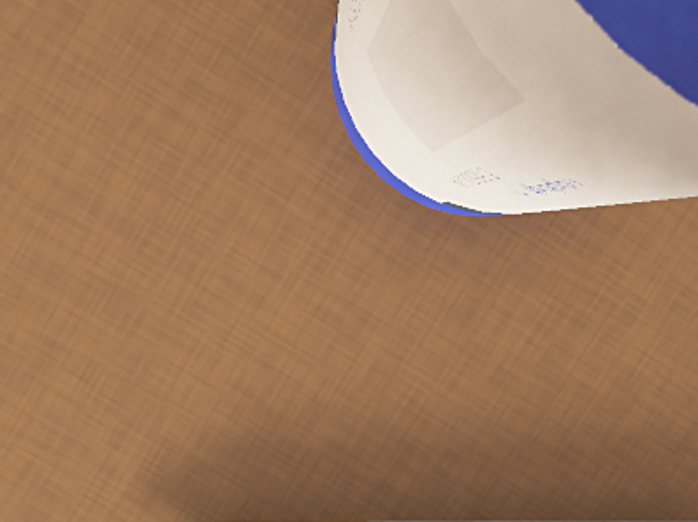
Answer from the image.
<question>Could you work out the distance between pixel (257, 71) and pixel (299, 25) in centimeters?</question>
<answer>1.2</answer>
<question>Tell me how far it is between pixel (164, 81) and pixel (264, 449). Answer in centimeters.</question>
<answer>7.9</answer>
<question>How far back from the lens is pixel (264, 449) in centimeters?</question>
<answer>15.1</answer>
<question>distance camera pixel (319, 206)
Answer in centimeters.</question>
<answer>15.1</answer>
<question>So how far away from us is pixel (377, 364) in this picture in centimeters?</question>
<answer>15.3</answer>
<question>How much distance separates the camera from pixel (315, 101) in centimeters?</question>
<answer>15.0</answer>
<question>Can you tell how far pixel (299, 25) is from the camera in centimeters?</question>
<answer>14.9</answer>
